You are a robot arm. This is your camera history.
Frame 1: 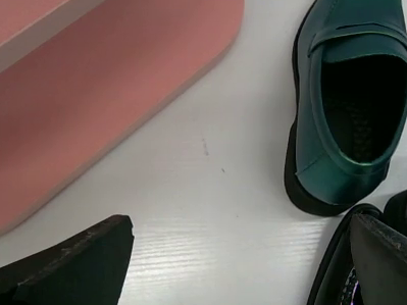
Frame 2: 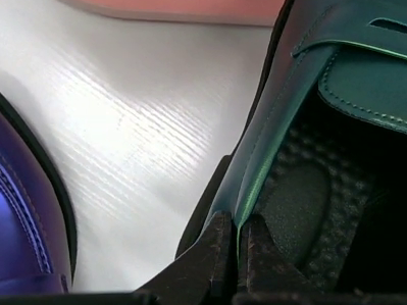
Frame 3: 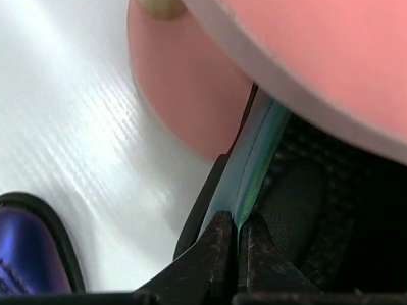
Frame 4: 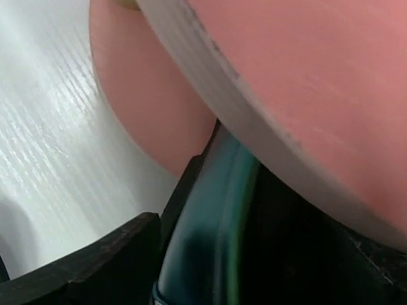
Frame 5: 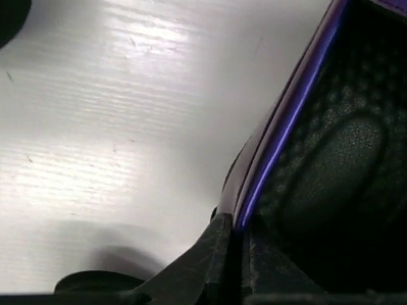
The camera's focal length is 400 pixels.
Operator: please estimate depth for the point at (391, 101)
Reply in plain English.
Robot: Estimated at 6.9 inches.
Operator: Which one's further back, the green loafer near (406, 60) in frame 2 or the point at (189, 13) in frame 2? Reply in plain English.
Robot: The point at (189, 13) in frame 2 is the farther one.
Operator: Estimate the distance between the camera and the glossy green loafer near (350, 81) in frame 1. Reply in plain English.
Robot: Approximately 14.3 inches.
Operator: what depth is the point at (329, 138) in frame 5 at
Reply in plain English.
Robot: 7.0 inches, roughly.
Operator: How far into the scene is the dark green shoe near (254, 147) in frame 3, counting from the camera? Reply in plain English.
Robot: It's 5.1 inches away.
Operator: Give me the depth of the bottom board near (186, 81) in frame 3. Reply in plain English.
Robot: About 9.9 inches from the camera.
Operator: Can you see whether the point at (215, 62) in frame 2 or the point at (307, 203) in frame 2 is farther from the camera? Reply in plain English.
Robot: The point at (215, 62) in frame 2, it's more distant.
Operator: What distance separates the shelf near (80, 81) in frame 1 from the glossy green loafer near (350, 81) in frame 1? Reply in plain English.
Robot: Somewhere around 9.8 inches.
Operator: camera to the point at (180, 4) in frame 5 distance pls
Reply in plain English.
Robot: 8.1 inches from the camera.
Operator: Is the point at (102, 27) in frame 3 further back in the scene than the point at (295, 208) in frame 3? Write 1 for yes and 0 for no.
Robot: 1
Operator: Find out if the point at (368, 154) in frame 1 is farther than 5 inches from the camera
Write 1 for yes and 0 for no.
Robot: 1
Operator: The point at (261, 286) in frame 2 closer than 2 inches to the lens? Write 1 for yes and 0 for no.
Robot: 0
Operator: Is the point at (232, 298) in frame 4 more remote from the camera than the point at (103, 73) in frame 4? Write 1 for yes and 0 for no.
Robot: 0
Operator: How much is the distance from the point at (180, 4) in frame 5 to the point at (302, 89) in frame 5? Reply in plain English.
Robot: About 4.4 inches.
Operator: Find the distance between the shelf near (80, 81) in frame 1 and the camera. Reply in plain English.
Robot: I'd say 15.0 inches.
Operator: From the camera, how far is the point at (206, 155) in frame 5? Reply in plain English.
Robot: About 8.9 inches from the camera.
